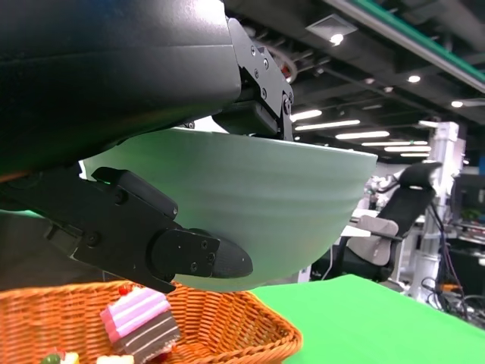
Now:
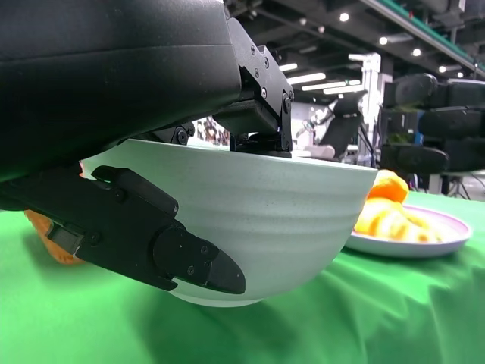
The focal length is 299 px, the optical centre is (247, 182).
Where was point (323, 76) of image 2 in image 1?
[387, 134]
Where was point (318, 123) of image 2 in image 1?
[380, 191]
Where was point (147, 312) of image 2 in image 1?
out of view
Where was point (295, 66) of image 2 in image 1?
[357, 122]
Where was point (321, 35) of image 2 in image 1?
[387, 94]
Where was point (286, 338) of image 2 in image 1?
out of view
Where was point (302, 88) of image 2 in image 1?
[362, 143]
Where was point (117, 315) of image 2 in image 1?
out of view
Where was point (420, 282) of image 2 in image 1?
out of view
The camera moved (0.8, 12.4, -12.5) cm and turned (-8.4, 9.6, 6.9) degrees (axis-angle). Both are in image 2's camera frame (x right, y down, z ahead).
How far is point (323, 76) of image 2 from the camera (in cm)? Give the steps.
In image 1: (387, 134)
Lens distortion: small
With the camera's turn undone = (387, 134) rotated by (8.4, -9.6, -6.9) degrees = (325, 79)
Shift in y = 79 - 76 = 3 px, too small to triangulate
Estimated depth ≈ 603.3 cm
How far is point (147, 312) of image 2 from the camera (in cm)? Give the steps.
In image 1: out of view, so can't triangulate
Estimated depth ≈ 21.9 cm
